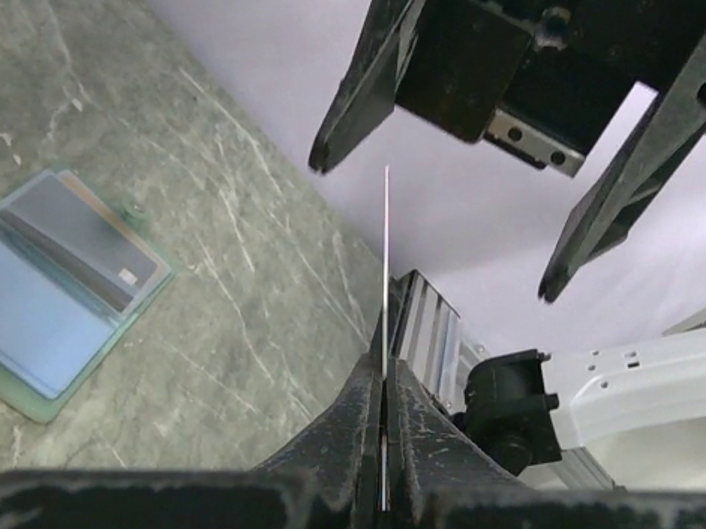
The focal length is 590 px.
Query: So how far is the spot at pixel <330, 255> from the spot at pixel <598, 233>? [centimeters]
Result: Just about 45.1 cm.
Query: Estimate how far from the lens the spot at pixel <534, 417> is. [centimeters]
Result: Roughly 41.5 cm.
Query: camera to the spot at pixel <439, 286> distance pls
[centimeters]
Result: Maybe 76.4 cm.
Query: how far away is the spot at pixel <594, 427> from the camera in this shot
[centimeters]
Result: Somewhere near 41.2 cm.
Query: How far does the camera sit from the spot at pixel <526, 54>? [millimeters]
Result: Depth: 224 mm.
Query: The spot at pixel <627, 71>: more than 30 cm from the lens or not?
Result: No
